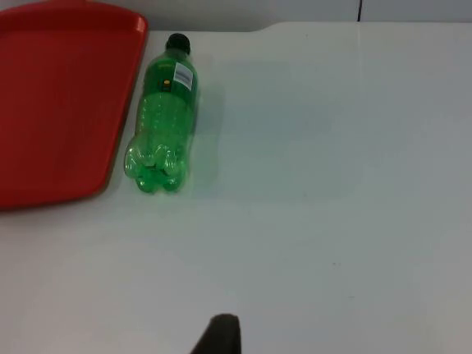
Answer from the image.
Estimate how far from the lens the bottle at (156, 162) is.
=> About 49 cm
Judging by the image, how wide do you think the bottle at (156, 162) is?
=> About 6 cm
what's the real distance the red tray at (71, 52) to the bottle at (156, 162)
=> About 30 cm
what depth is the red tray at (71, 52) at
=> About 68 cm
